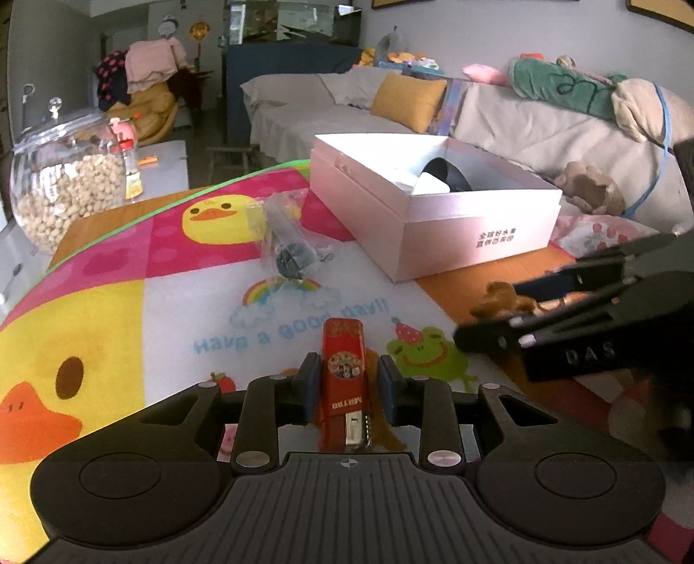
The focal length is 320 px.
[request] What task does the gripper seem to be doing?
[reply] Picking up a small item from the table
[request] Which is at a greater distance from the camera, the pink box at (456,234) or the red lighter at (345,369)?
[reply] the pink box
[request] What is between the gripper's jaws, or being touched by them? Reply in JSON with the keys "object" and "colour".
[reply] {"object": "lighter", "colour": "red"}
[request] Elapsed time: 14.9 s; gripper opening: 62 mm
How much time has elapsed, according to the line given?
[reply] 14.9 s
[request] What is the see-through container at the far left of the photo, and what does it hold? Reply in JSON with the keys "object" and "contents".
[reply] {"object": "glass jar with a lid", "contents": "small pale round pieces"}
